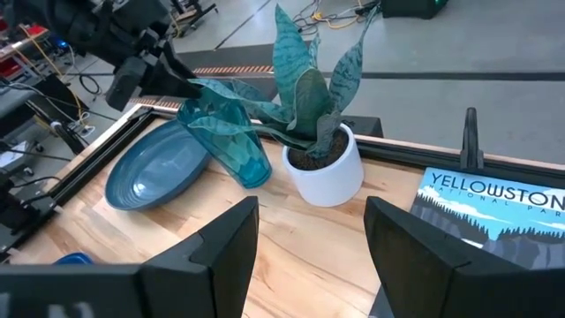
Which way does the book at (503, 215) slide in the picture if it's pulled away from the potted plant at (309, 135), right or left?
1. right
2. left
1.
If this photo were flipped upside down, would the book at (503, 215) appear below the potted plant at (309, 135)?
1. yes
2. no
2.
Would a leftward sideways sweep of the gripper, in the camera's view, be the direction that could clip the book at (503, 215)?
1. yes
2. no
2.
